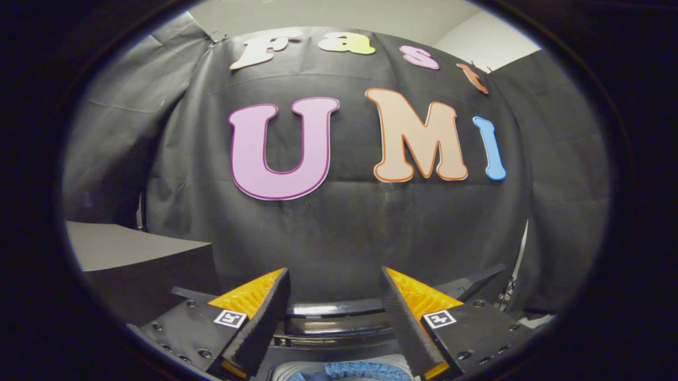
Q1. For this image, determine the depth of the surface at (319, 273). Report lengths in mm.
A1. 427

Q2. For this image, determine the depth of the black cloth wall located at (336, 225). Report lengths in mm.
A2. 440

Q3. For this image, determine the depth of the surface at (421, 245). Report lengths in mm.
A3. 453

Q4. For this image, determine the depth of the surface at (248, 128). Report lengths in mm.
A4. 441

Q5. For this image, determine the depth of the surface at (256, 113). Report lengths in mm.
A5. 444

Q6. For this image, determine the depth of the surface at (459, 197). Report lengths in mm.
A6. 473

